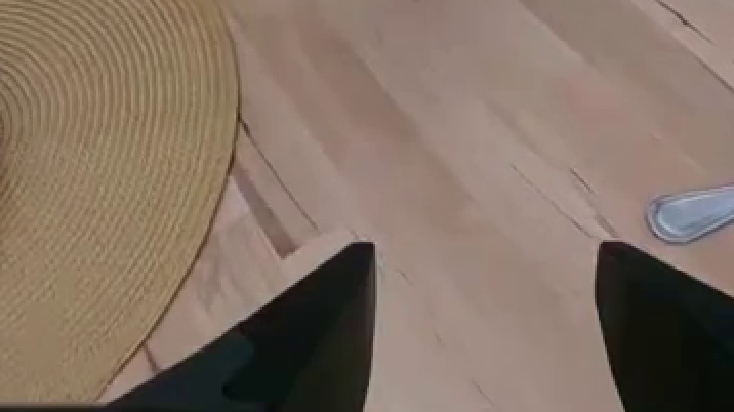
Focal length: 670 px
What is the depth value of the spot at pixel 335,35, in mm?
approx. 359 millimeters
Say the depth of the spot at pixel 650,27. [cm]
approx. 32.0 centimeters
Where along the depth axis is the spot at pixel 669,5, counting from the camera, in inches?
approx. 12.7 inches
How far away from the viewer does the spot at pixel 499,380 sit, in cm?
approx. 26.7 centimeters
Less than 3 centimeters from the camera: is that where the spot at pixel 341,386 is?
no
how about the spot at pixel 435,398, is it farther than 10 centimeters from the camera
yes
